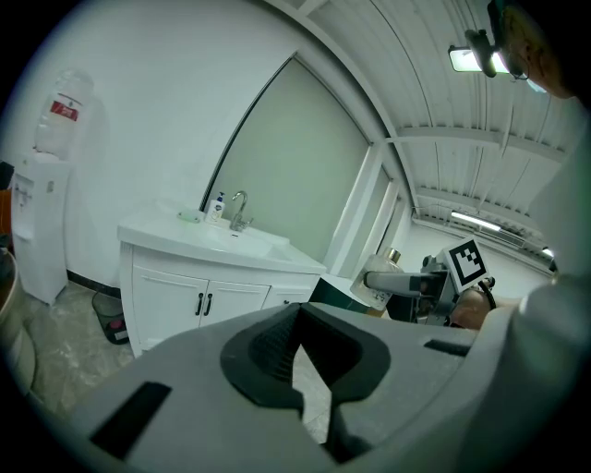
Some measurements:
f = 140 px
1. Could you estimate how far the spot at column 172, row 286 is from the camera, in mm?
404 mm
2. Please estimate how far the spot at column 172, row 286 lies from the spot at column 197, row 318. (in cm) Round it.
20 cm
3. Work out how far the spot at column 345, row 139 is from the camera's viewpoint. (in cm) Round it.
151 cm
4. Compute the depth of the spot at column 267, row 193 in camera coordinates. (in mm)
1175 mm
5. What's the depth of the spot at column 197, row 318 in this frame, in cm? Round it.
49 cm
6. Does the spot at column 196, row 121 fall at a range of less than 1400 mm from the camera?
Yes
